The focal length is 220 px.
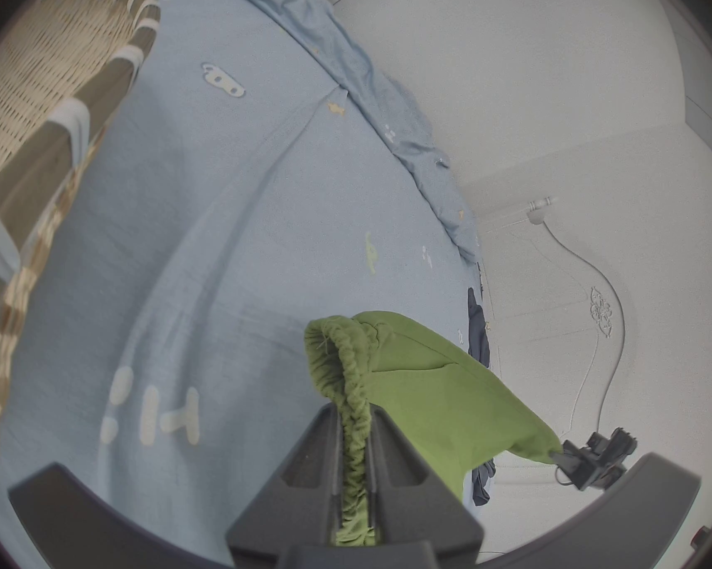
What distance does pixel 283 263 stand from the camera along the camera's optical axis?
144mm

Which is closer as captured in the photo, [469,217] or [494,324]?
[469,217]

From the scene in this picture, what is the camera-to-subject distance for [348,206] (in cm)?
23.0

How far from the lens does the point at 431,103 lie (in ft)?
3.506

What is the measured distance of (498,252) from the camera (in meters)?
1.064

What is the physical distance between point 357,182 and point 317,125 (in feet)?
0.287

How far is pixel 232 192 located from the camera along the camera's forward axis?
12.1cm

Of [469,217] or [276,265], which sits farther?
[469,217]

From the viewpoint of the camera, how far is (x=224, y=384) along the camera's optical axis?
0.092 meters

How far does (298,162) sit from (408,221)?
0.808 feet

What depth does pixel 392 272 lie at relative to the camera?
0.273m

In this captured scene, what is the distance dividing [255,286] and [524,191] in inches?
65.38

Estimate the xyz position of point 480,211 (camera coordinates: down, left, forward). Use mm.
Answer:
(-509, -854, 1319)

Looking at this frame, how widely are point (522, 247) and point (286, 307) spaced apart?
1.277 m

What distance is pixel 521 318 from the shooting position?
0.843m

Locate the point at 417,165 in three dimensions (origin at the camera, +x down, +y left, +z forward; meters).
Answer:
(-0.287, -0.148, 0.472)

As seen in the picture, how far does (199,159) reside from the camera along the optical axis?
10.6 cm

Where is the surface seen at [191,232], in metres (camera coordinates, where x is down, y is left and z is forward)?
(-0.028, 0.086, 0.095)

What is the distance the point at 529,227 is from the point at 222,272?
1403 mm

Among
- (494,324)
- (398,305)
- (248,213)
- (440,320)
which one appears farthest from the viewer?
(494,324)

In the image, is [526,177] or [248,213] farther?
[526,177]

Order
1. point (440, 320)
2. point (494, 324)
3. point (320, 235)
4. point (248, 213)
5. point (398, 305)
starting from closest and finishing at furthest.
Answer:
point (248, 213) < point (320, 235) < point (398, 305) < point (440, 320) < point (494, 324)

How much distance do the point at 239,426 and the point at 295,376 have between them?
46 millimetres
